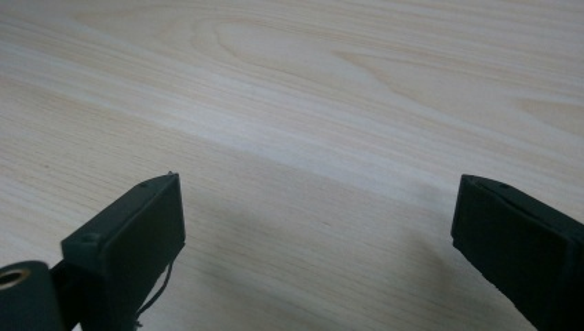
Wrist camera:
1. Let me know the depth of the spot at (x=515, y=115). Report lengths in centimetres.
~13.4 centimetres
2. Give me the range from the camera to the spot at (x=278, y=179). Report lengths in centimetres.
~12.4 centimetres
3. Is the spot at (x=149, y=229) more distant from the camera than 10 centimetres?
nope
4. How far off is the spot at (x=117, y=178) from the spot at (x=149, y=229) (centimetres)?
~7.1 centimetres
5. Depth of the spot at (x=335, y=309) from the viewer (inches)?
~4.0 inches
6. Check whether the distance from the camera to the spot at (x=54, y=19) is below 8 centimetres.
nope
